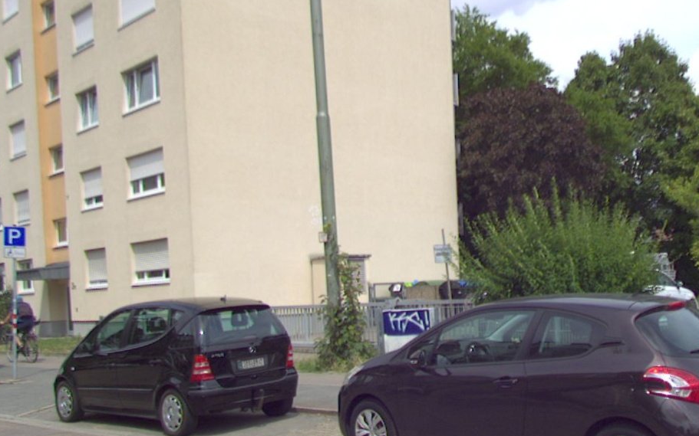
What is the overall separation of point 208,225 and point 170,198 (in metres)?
1.49

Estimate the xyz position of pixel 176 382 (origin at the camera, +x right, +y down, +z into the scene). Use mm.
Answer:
(-2038, 1915, 9187)

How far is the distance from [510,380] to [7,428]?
717cm

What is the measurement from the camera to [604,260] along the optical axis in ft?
43.6

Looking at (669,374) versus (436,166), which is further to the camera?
(436,166)

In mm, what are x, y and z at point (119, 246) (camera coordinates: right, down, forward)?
(-7704, 973, 26793)

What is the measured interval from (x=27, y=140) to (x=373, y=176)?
1432 cm

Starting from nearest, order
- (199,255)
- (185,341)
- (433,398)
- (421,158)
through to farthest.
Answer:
(433,398)
(185,341)
(199,255)
(421,158)

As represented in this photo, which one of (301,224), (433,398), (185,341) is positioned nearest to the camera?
(433,398)

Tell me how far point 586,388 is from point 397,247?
23.9 meters

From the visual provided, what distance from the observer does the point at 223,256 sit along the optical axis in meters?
24.0

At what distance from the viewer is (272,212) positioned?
25.4 metres

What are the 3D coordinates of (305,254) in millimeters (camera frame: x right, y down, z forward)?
(-1443, 1221, 26146)

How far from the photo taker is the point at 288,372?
944cm

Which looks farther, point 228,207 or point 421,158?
point 421,158

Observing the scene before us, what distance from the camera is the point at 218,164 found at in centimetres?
2424

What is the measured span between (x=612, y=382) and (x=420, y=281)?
69.2ft

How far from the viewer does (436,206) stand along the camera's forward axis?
30901mm

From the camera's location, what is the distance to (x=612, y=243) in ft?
43.6

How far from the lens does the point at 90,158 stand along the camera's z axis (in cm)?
2839

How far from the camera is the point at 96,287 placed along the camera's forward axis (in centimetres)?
2800

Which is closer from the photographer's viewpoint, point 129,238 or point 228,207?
point 228,207

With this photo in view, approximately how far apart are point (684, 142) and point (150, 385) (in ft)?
133
